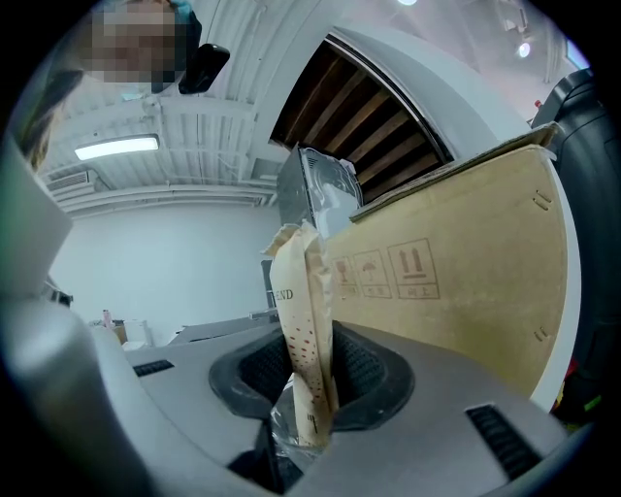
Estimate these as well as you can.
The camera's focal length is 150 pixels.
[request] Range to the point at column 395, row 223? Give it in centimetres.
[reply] 15.5
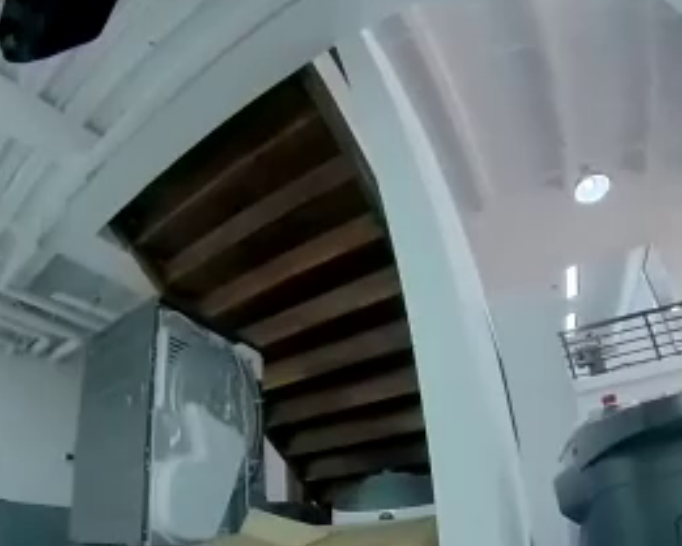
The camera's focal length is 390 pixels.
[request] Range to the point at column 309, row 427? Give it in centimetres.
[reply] 253.9
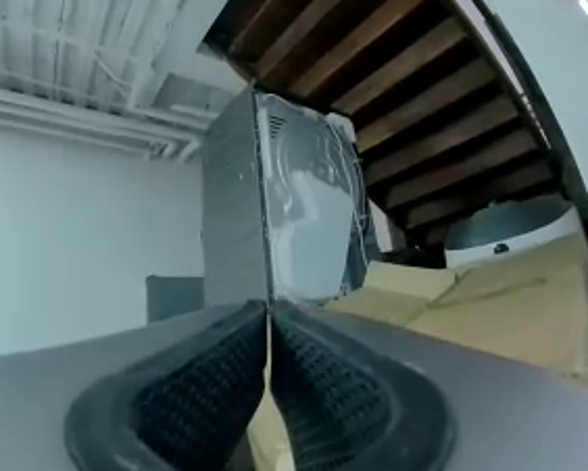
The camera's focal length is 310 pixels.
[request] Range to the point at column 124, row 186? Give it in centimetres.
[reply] 253.3
